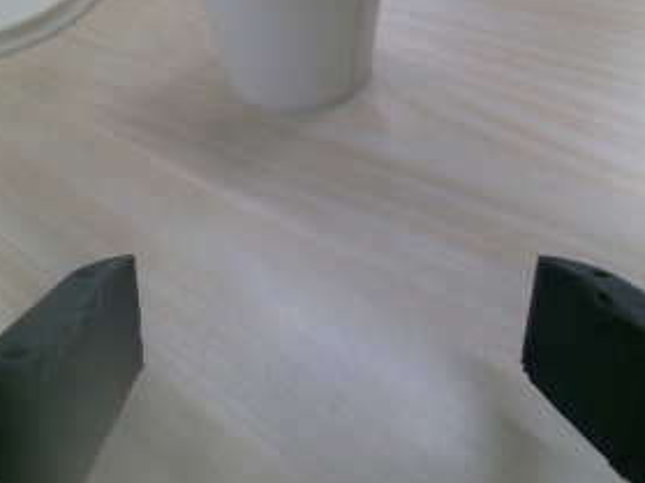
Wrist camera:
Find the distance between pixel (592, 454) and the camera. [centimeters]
11.3 centimeters, roughly.
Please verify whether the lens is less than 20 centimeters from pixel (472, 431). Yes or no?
Yes
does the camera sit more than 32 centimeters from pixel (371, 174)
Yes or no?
No
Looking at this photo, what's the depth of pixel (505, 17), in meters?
It's roughly 0.201 meters from the lens.
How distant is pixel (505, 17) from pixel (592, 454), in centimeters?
Just about 16.1 centimeters.
